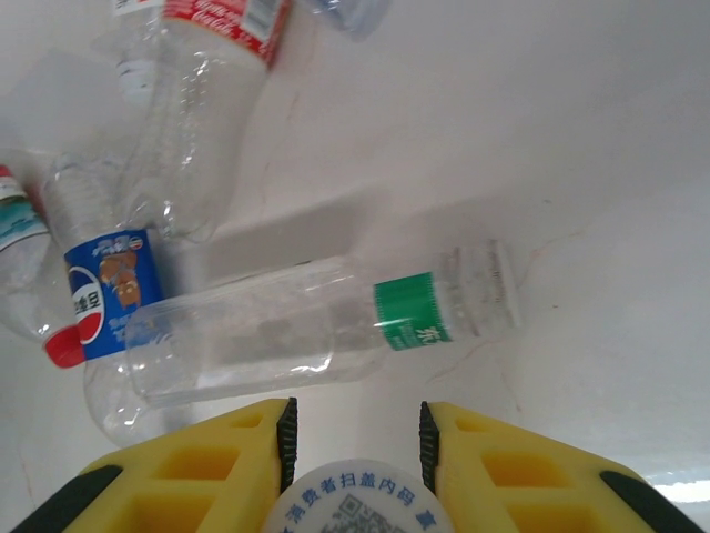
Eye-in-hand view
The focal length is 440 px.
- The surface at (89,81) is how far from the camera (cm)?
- Roughly 35.4 cm from the viewpoint.
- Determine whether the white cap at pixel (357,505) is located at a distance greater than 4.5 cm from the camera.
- yes
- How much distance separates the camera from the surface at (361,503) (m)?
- It's about 0.074 m away.
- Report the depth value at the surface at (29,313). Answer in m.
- Close to 0.337 m.
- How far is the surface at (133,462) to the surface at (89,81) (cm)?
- 38.8 cm
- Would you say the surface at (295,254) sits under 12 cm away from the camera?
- no
